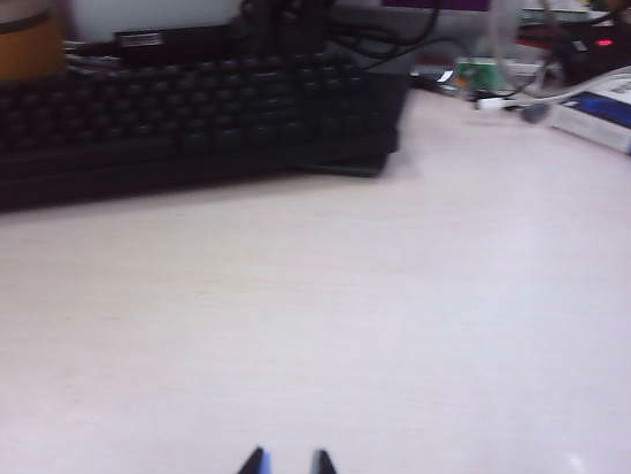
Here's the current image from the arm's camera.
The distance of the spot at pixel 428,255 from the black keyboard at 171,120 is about 21 centimetres.
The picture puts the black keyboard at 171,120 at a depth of 40 centimetres.
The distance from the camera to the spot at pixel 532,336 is 28 centimetres.
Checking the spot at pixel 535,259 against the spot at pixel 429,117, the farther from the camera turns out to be the spot at pixel 429,117.
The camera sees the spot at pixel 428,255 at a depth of 34 centimetres.
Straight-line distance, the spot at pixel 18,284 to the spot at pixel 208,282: 11 centimetres.
